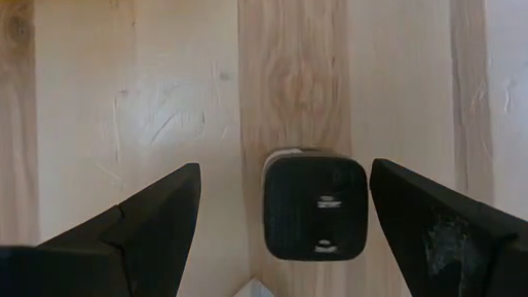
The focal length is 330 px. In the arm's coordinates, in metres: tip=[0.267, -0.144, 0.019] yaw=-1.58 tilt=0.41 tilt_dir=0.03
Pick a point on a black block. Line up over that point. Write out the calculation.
Black block: pixel (315, 205)
Spot straight below the gripper: (289, 173)
Gap right in the picture ≈ 0.008 m
Gap up in the picture ≈ -0.010 m
Picture right, in the arm's axes = (cos(yaw), sin(yaw)) = (cos(-1.58), sin(-1.58)) = (-0.009, -1.000)
Picture up, in the arm's axes = (-sin(yaw), cos(yaw)) = (1.000, -0.009)
Move = gap right × picture right + gap up × picture up = 0.008 × (-0.009, -1.000) + (-0.010) × (1.000, -0.009) = (-0.010, -0.008) m
New position = tip + move = (0.267, -0.144) + (-0.010, -0.008) = (0.257, -0.152) m
Length of the move = √((-0.010)² + (-0.008)²) = 0.013 m
Lined up before moving (within 0.02 m)? 0.013 < 0.02, so yes
